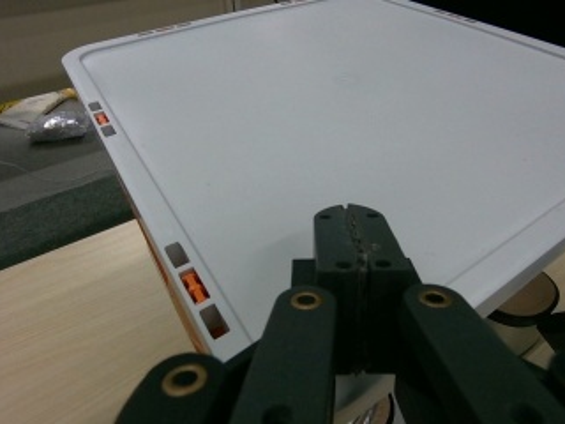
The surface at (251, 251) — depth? ~0.099 m
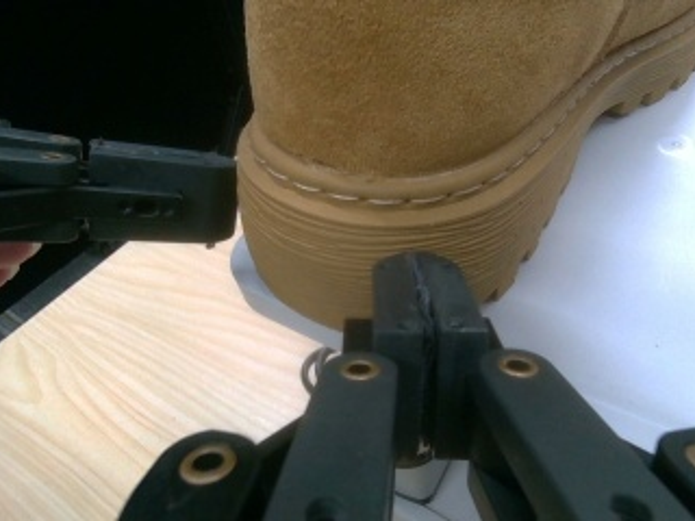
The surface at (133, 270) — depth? ~0.432 m
